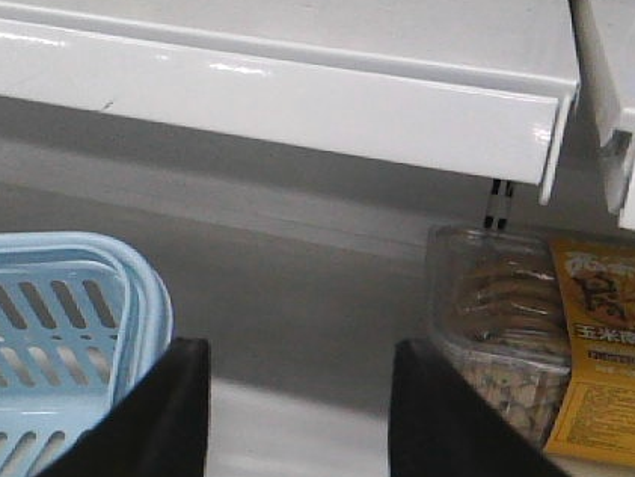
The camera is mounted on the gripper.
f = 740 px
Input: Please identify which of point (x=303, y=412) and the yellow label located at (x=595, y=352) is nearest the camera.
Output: The yellow label located at (x=595, y=352).
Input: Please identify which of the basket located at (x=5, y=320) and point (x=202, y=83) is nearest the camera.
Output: Point (x=202, y=83).
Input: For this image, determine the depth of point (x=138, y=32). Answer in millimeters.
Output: Around 267 mm.
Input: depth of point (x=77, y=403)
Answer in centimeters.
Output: Around 49.7 cm.
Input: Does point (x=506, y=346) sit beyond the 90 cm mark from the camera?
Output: Nope.
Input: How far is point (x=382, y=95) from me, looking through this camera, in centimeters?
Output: Around 24.6 cm.
